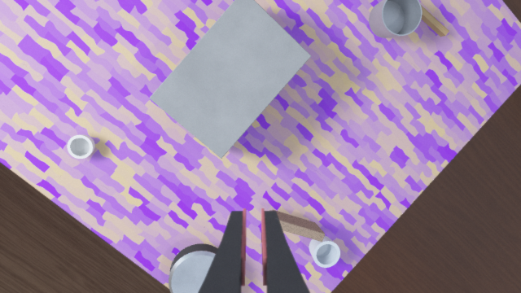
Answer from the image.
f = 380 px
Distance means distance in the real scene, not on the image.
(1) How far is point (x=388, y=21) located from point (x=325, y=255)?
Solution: 35.1 centimeters
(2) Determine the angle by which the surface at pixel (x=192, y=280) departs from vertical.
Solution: 90°
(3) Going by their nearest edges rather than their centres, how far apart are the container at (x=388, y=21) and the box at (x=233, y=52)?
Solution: 11.6 centimeters
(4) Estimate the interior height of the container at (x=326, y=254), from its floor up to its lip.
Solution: 2.2 centimeters
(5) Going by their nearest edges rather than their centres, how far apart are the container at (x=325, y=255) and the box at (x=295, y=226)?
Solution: 1.0 centimeters
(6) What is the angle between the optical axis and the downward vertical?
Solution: 12°
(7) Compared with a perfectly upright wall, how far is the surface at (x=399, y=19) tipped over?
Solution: 89°
